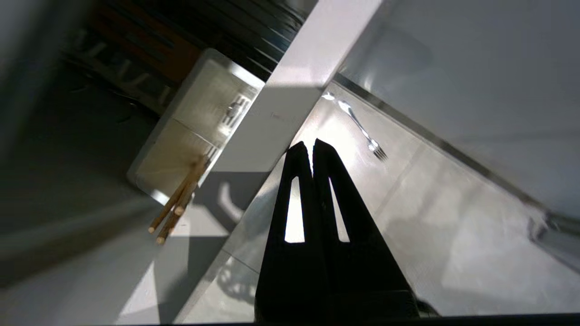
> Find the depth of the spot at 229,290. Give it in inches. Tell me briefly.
Roughly 36.1 inches from the viewpoint.
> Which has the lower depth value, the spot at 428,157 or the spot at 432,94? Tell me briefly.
Going with the spot at 432,94.
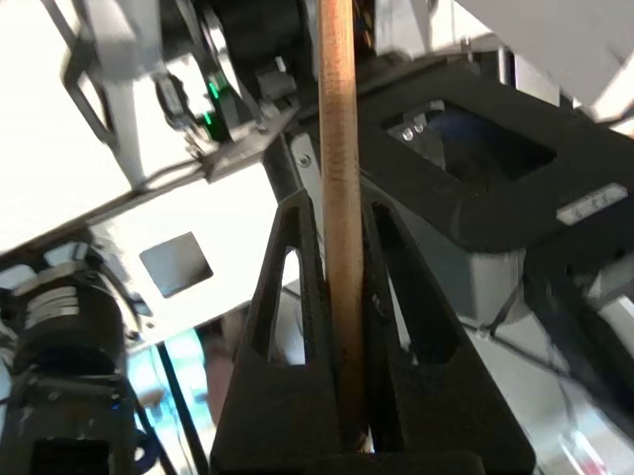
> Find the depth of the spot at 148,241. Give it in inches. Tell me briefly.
Roughly 17.9 inches from the viewpoint.
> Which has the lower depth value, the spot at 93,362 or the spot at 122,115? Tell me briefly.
Going with the spot at 93,362.
